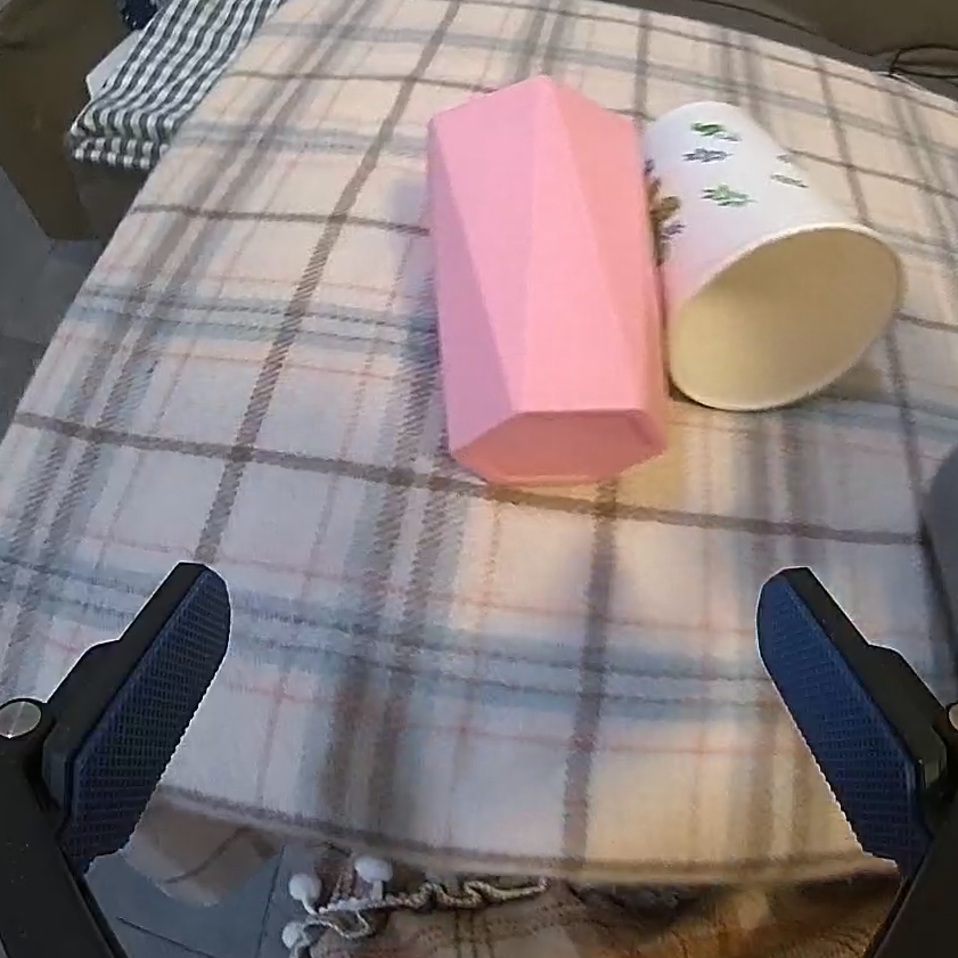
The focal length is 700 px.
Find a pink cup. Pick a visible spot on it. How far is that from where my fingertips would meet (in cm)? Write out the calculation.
Where the fingertips would meet: pixel (489, 563), depth ~ 13.1 cm
Pink cup: pixel (539, 219), depth ~ 16.1 cm
Ahead = object depth - fingertip depth = 16.1 - 13.1 = 3.0 cm
Right of the fingertips ~ 1.2 cm
Down from the fingertips ~ -7.3 cm
Straight-line distance = sqrt(ahead**2 + right**2 + down**2) = sqrt(3.0**2 + 1.2**2 + (-7.3)**2) = 8.0 cm
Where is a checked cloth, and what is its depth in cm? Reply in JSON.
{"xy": [463, 672], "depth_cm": 15.5}
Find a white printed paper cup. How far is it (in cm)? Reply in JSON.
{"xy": [779, 292], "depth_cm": 19.7}
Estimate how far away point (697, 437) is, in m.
0.20
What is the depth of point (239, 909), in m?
0.52
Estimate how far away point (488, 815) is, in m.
0.14
